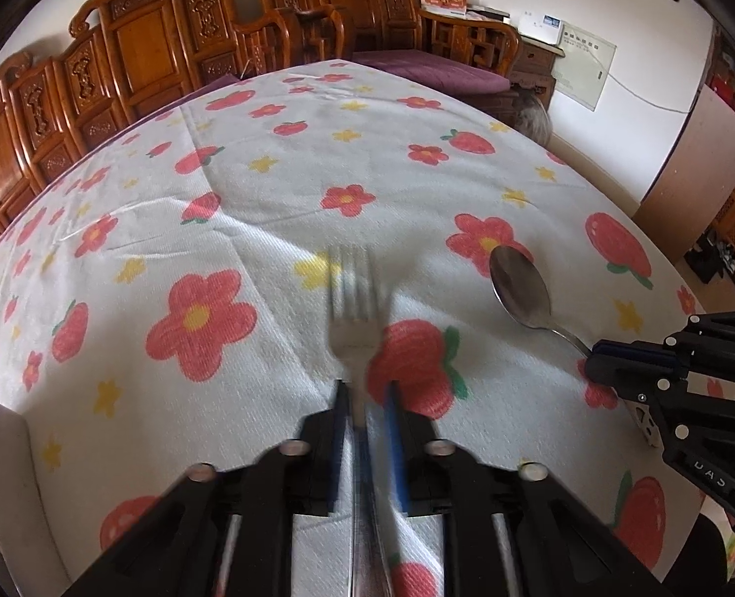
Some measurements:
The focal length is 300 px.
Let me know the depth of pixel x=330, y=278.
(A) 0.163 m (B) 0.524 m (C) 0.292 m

A

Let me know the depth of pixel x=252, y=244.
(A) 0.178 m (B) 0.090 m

A

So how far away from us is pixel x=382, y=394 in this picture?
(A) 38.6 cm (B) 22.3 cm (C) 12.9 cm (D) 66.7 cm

C

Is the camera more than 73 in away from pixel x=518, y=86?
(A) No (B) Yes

A

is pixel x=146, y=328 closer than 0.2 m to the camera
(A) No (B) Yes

B

